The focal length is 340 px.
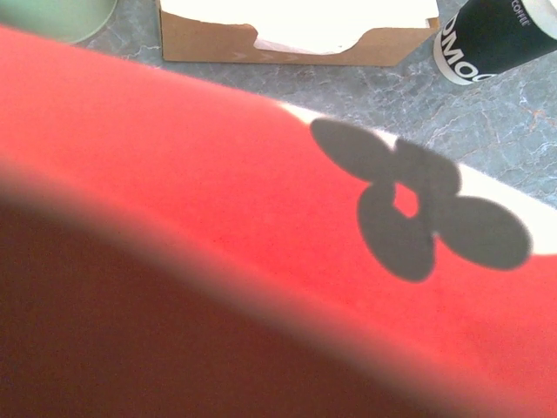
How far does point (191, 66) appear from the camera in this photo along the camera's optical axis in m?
0.264

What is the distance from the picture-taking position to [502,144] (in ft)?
1.116

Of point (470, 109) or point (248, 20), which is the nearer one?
point (248, 20)

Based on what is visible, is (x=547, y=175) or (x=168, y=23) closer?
(x=168, y=23)

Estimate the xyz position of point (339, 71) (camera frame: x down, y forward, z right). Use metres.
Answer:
(-0.121, 0.298, 0.057)

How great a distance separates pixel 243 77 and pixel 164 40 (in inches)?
2.62

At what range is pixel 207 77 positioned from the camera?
26.7 centimetres

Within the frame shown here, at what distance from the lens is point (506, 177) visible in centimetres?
33.7

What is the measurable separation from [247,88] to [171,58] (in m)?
0.061

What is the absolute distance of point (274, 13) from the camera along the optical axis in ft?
0.775

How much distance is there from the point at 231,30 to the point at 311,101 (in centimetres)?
9.1

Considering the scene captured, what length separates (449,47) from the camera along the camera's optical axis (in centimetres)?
30.6

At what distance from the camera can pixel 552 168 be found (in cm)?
35.5

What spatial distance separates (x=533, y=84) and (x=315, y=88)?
0.249m

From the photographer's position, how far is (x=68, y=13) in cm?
21.8

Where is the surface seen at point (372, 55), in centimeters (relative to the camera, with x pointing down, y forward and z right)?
(-13.0, 28.6, 8.3)
